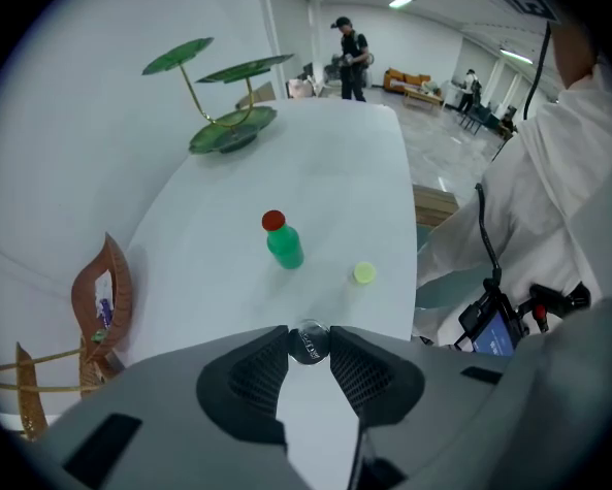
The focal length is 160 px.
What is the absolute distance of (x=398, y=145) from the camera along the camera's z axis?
0.991 ft

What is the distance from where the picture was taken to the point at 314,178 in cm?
27.2

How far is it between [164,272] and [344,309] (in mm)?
311

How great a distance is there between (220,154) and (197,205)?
0.176 meters

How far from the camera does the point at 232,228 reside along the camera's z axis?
0.808 ft

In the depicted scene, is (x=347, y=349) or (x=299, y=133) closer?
(x=347, y=349)

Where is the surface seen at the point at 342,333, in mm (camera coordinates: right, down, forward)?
(23, 56, 89)

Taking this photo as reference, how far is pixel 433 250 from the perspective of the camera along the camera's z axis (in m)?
0.485

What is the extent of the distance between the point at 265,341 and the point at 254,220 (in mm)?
204

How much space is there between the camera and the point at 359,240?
21.4cm

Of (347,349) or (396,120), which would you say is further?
(396,120)

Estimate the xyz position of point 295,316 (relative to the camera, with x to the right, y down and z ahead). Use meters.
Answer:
(-0.013, 0.088, 0.182)

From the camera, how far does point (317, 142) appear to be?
322 millimetres

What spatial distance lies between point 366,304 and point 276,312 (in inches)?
4.52

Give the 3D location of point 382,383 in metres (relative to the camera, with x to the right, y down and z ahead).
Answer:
(0.034, 0.061, 0.051)

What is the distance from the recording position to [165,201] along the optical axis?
309mm

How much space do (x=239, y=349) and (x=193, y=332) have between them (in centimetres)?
19.1

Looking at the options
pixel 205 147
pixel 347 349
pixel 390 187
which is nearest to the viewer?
pixel 347 349

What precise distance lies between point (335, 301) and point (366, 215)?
13.8 cm

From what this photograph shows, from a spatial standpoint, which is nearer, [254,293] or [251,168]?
[254,293]

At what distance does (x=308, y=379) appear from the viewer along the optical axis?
151mm

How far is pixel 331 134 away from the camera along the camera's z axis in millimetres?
334

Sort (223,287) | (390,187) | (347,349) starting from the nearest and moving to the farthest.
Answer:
(347,349)
(223,287)
(390,187)
